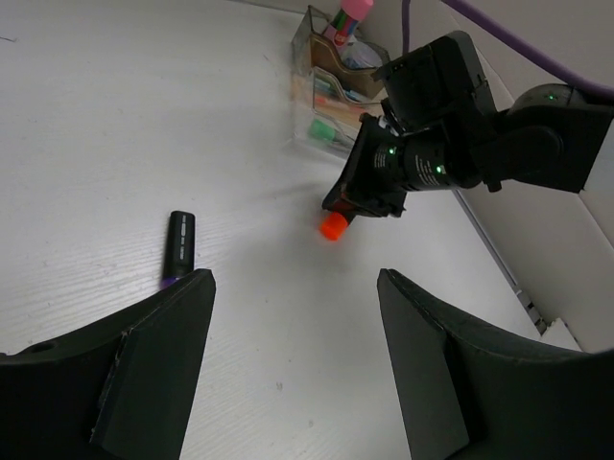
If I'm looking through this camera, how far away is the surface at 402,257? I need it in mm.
Looks like 524 millimeters.
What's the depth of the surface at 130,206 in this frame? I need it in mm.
355 millimeters, roughly.
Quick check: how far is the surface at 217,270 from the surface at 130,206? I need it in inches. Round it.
approx 4 inches
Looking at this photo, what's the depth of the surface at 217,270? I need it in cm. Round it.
The camera is 37 centimeters from the surface at 217,270.
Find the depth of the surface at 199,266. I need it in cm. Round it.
Close to 36 centimeters.
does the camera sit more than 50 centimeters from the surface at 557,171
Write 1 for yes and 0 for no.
0
